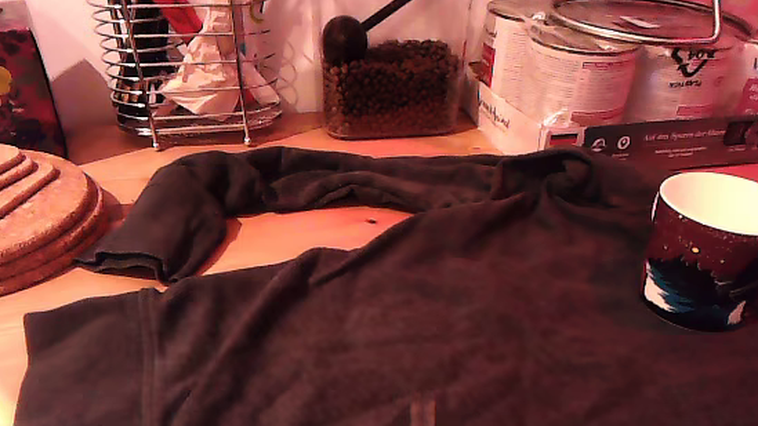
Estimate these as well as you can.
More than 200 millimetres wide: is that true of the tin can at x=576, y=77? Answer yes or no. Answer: no
